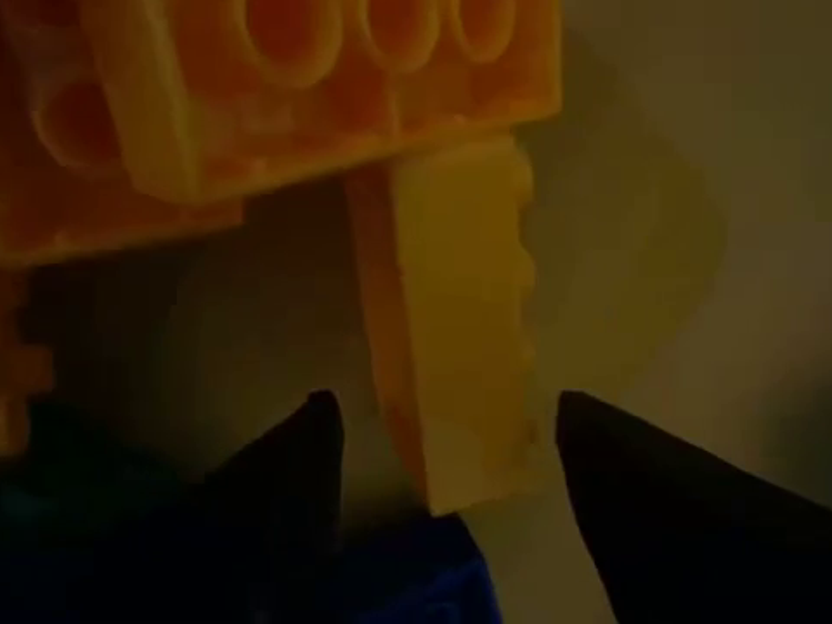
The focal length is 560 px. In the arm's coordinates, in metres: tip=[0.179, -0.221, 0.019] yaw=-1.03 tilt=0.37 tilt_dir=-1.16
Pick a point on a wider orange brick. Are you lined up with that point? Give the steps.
Wider orange brick: at (321, 87)
Spot straight below the gripper: (454, 414)
Gap right in the image ≈ -0.026 m
Gap up in the image ≈ 0.060 m
Image right, in the arm's axes = (cos(yaw), sin(yaw)) = (cos(-1.03), sin(-1.03)) = (0.515, -0.857)
Image up, in the arm's axes = (-sin(yaw), cos(yaw)) = (0.857, 0.515)
Move = gap right · image right + gap up · image up = -0.026 · (0.515, -0.857) + 0.060 · (0.857, 0.515) = (0.038, 0.053) m
New position = tip + move = (0.179, -0.221) + (0.038, 0.053) = (0.217, -0.168) m
Distance to move = √(0.038² + 0.053²) = 0.065 m
Lined up (within 0.02 m)? 0.065 ≥ 0.02, so no
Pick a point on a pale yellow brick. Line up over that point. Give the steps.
Pale yellow brick: at (451, 321)
Spot straight below the gripper: (454, 414)
Gap right in the image ≈ -0.005 m
Gap up in the image ≈ 0.024 m
Image right, in the arm's axes = (cos(yaw), sin(yaw)) = (cos(-1.03), sin(-1.03)) = (0.515, -0.857)
Image up, in the arm's axes = (-sin(yaw), cos(yaw)) = (0.857, 0.515)
Move = gap right · image right + gap up · image up = -0.005 · (0.515, -0.857) + 0.024 · (0.857, 0.515) = (0.018, 0.017) m
New position = tip + move = (0.179, -0.221) + (0.018, 0.017) = (0.197, -0.204) m
Distance to move = √(0.018² + 0.017²) = 0.025 m
Already lined up (within 0.02 m)? 0.025 ≥ 0.02, so no
